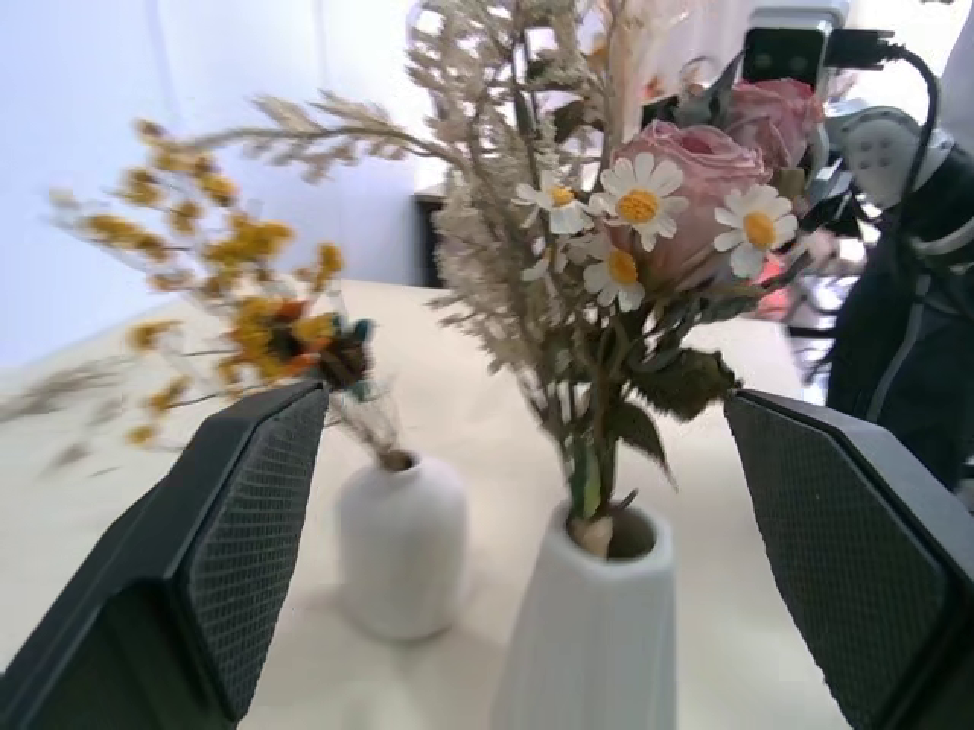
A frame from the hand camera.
Can you tell how far the short round vase at [399, 545] is from the camera?
Answer:
29.7 centimetres
For a two-finger grasp, how wide is the short round vase at [399, 545]?
Answer:
6.4 centimetres
Where along the depth axis is the thin yellow-flowered bouquet at [261, 304], counting from the camera?
Answer:
24.0 centimetres
From the camera's point of view, which is nearer: the rose bouquet at [670, 199] or the tall white vase at [594, 641]?
Answer:
The rose bouquet
